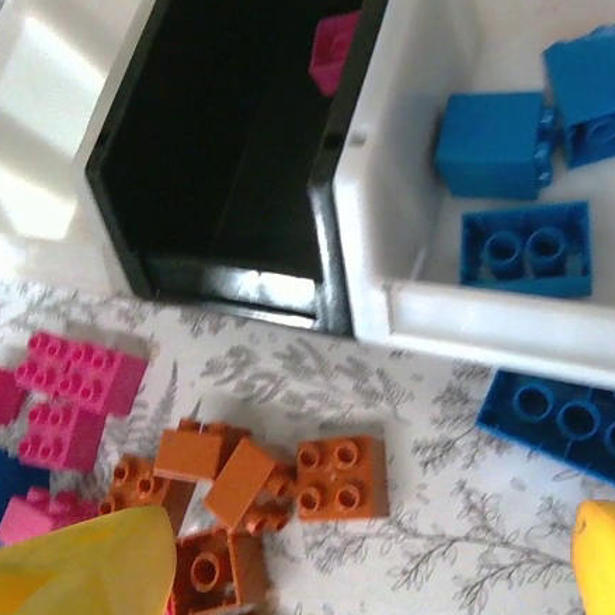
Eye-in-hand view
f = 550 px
TCP aim correction toward the white tray near (32, 120) (m) ... 0.20 left; 0.04 up
the long blue lego near (587, 421) distance to camera (m) ... 0.19
forward gap from fingertips along the approach axis to the white tray near (32, 120) (m) ... 0.27
